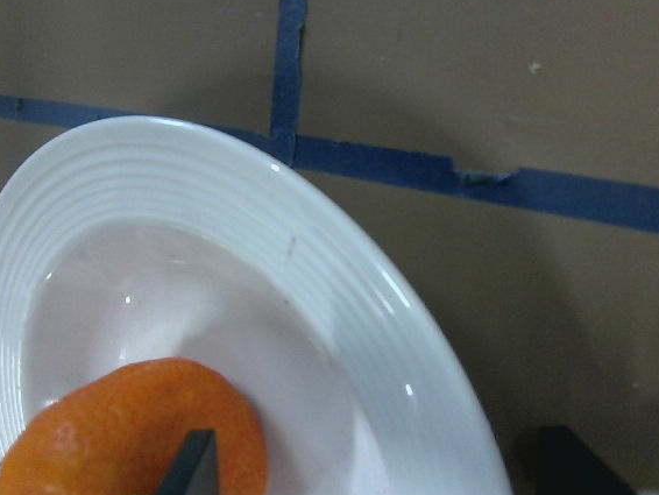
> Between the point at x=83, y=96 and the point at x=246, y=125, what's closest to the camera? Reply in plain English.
Looking at the point at x=83, y=96 and the point at x=246, y=125, what sits nearer the lens is the point at x=246, y=125.
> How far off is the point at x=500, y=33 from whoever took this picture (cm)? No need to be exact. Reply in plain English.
The point at x=500, y=33 lies at roughly 13 centimeters from the camera.
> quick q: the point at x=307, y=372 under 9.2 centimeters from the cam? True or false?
False
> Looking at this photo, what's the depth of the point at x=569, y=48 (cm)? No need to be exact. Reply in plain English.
The distance from the camera to the point at x=569, y=48 is 12 centimeters.
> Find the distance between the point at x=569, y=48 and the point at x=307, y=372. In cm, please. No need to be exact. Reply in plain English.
The straight-line distance between the point at x=569, y=48 and the point at x=307, y=372 is 11 centimeters.
